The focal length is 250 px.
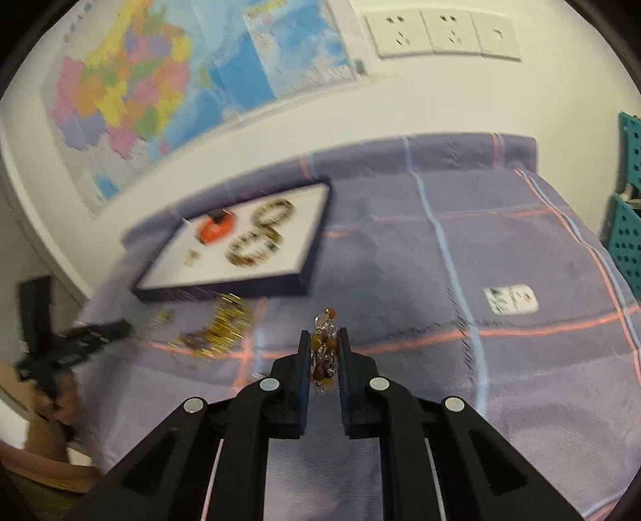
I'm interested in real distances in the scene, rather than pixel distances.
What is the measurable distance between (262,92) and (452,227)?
0.361m

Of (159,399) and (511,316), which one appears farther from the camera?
(159,399)

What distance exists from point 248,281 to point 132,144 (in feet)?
1.734

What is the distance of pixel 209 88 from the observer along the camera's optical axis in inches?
12.16

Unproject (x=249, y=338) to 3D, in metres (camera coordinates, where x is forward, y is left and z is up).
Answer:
(0.205, 0.064, -0.054)

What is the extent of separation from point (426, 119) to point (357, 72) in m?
0.132

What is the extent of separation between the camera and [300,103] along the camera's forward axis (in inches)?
12.92

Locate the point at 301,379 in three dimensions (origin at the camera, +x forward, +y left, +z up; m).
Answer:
(0.079, 0.007, -0.035)

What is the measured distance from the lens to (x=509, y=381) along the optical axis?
0.357 ft

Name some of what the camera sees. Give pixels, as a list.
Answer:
- wall map [168,76]

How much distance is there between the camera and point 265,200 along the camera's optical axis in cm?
36.4

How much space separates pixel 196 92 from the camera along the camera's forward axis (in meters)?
0.313

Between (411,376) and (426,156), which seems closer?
(411,376)

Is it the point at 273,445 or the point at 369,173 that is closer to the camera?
the point at 273,445

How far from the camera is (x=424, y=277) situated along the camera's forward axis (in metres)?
0.191

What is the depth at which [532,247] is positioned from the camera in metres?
0.165

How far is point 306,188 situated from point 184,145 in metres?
0.304

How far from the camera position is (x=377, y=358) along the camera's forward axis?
157 millimetres
